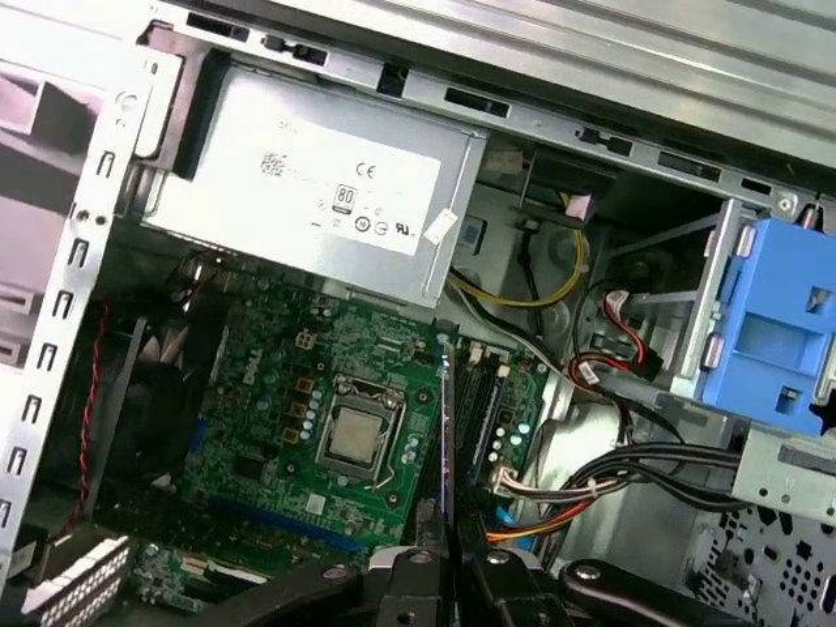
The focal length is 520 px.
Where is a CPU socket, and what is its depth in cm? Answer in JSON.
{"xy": [367, 410], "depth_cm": 35.9}
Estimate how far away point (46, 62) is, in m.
0.377
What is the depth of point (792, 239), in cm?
20.9
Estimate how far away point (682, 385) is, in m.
0.218
